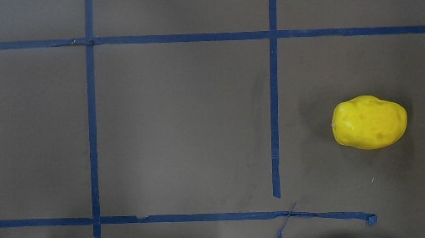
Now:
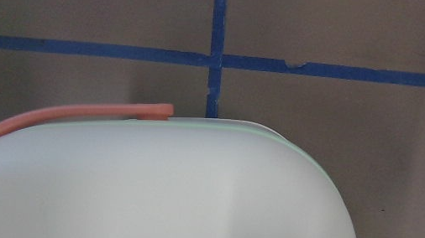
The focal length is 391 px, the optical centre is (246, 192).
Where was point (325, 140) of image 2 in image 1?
out of view
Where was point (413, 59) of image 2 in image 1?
[209, 206]
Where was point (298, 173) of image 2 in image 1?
out of view
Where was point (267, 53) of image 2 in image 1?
[125, 213]
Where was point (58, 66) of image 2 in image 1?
[5, 234]
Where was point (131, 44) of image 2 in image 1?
[46, 218]
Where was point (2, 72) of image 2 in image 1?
out of view
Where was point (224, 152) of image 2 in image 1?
out of view
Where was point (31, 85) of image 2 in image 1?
out of view
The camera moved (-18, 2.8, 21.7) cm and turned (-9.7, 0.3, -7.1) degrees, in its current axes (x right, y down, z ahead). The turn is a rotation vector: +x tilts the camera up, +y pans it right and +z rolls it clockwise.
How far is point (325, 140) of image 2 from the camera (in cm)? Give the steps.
Same point in image 1: out of view, so can't triangulate
Estimated depth ~ 32.3 cm
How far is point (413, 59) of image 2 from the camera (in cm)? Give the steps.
Same point in image 1: (209, 206)
Lens distortion: small
Corrected for the turn = (209, 206) rotated by (9.7, -0.3, 7.1) degrees = (209, 135)
Shift in x = 209 - 413 = -204 px
Pixels from centre = 209 - 246 = -37 px
Depth = (focal length * move right - pixels from centre * move ahead) / shift = (391 * (-18) - (-37) * 21.7) / (-204) = (-7038 - (-802.9)) / (-204) = -6235.1 / (-204) = 30.6 cm
